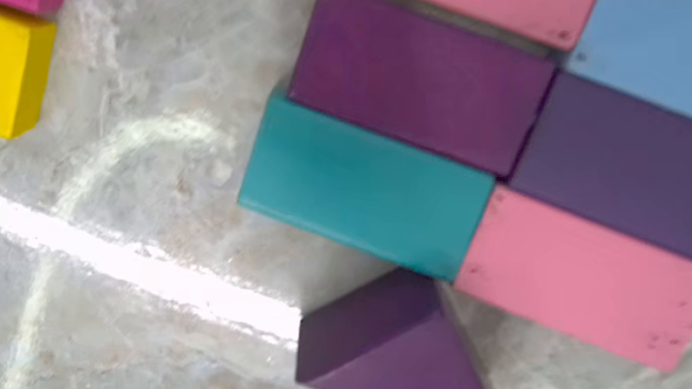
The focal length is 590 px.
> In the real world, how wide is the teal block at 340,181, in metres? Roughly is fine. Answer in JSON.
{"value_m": 0.03}
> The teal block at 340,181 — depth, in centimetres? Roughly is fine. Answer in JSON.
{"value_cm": 15}
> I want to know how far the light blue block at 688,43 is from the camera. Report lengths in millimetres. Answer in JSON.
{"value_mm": 135}
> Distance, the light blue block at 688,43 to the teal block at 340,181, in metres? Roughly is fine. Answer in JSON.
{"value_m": 0.09}
